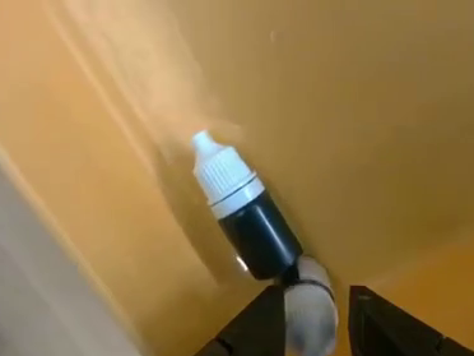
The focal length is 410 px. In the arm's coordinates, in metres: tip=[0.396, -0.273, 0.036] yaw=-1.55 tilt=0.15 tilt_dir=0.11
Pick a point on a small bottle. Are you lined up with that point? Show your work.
Small bottle: at (244, 218)
Spot straight below the gripper: (317, 287)
Offset right in the picture ≈ -0.022 m
Offset up in the picture ≈ 0.018 m
Picture right, in the arm's axes = (cos(yaw), sin(yaw)) = (cos(-1.55), sin(-1.55)) = (0.021, -1.000)
Picture up, in the arm's axes = (-sin(yaw), cos(yaw)) = (1.000, 0.021)
Move = offset right × picture right + offset up × picture up = -0.022 × (0.021, -1.000) + 0.018 × (1.000, 0.021) = (0.018, 0.022) m
New position = tip + move = (0.396, -0.273) + (0.018, 0.022) = (0.414, -0.251) m
Distance to move = √(0.018² + 0.022²) = 0.028 m
Lined up (within 0.02 m)? 0.028 ≥ 0.02, so no
